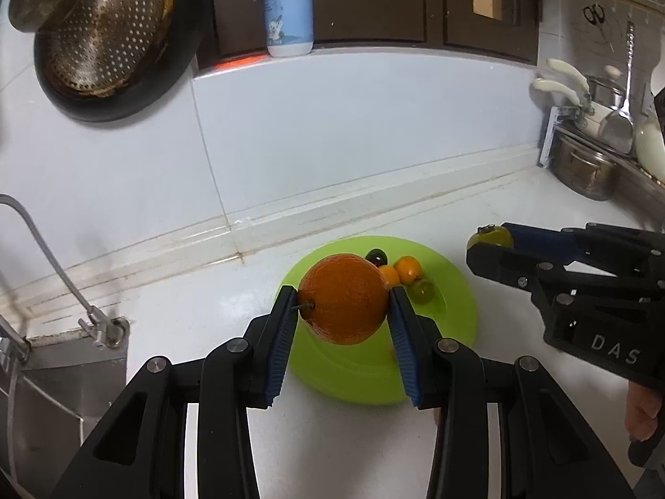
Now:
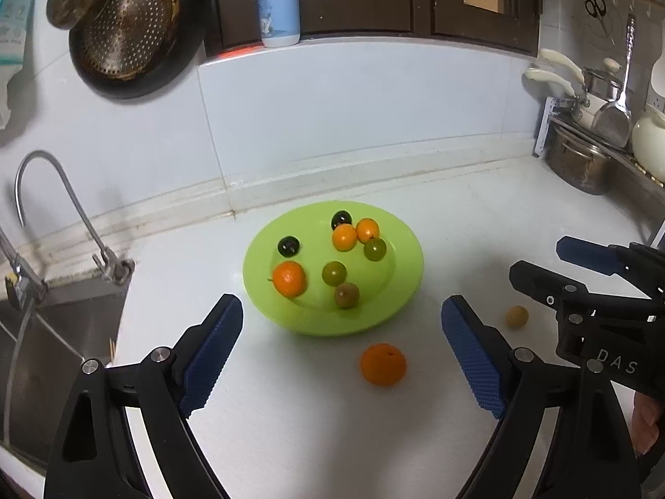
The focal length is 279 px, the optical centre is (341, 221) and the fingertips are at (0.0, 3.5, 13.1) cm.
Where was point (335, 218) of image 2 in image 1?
[370, 259]
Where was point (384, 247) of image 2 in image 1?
[431, 290]
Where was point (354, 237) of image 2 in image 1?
[397, 280]
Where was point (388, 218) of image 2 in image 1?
[425, 252]
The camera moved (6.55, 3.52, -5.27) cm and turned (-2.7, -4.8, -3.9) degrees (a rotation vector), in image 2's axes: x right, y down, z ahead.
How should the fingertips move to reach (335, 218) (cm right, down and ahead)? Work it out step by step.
Same point in image 1: (370, 259)
Lens distortion: small
Corrected for the turn = (370, 259) rotated by (2.7, 4.8, 3.9) degrees = (391, 249)
Shift in x = 391 - 335 = 56 px
Pixels from centre = 391 - 341 = 50 px
Depth = (focal length · move right - pixels from centre · move ahead) / shift = (279 · 6.55 - 50 · (-5.27)) / 56 = (1827.45 - (-263.5)) / 56 = 2090.95 / 56 = 37.3 cm
Right of the camera = (x - centre x) · depth / focal length = (335 - 341) · 37.3 / 279 = -0.8 cm
Down from the camera = (y - centre y) · depth / focal length = (218 - 221) · 37.3 / 279 = -0.4 cm
Offset = (right, down, depth) - fingertips = (-0.8, -0.4, 37.3) - (0.0, 3.5, 13.1) = (-0.8, -3.9, 24.2) cm
Is that point where the fingertips would close? no
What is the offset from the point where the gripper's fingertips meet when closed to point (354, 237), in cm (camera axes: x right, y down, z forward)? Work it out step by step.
Same point in image 1: (397, 280)
Lens distortion: small
Corrected for the turn = (397, 280) rotated by (2.7, 4.8, 3.9) degrees = (417, 272)
Shift in x = 417 - 354 = 63 px
Pixels from centre = 417 - 341 = 76 px
Depth = (focal length · move right - pixels from centre · move ahead) / shift = (279 · 6.55 - 76 · (-5.27)) / 63 = (1827.45 - (-400.52)) / 63 = 2227.97 / 63 = 35.4 cm
Right of the camera = (x - centre x) · depth / focal length = (354 - 341) · 35.4 / 279 = 1.6 cm
Down from the camera = (y - centre y) · depth / focal length = (237 - 221) · 35.4 / 279 = 2.0 cm
Offset = (right, down, depth) - fingertips = (1.6, 2.0, 35.4) - (0.0, 3.5, 13.1) = (1.6, -1.5, 22.3) cm
Is that point where the fingertips would close? no
